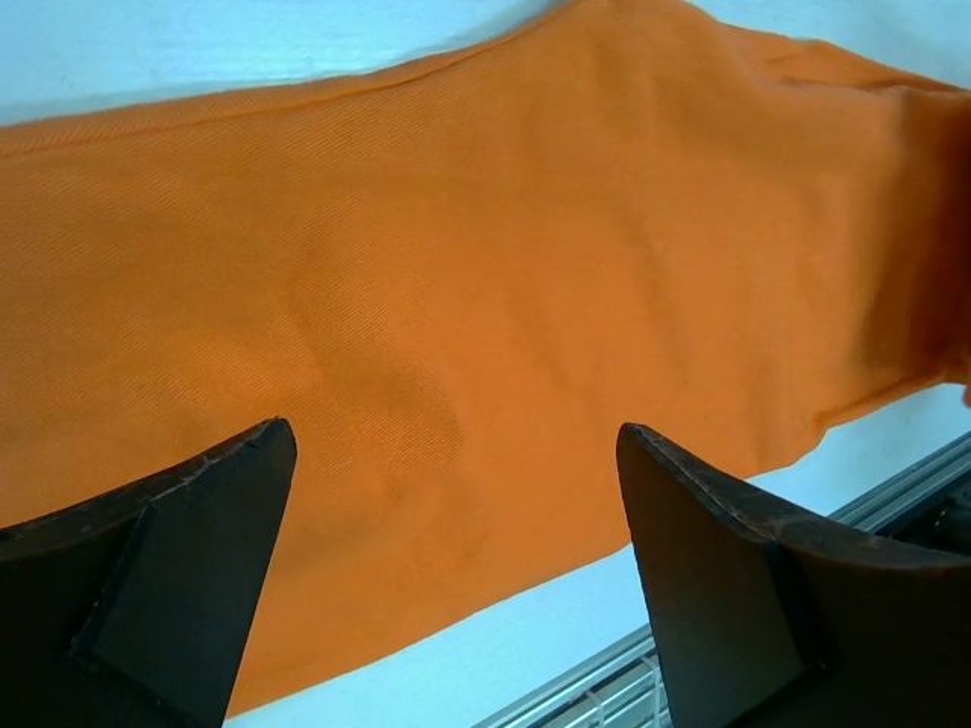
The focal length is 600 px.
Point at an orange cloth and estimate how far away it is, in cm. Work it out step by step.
Position in the image: (642, 211)
Edges: (429, 58), (546, 579)
Apparent size = √((546 − 429)² + (579 − 58)²) = 534 px
Real size ≈ 26.5 cm
Depth = focal length × real size / apparent size = 600 × 26.5 / 534 = 29.8 cm
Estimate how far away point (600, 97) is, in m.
0.277
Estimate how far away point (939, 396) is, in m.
0.557
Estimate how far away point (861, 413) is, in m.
0.467
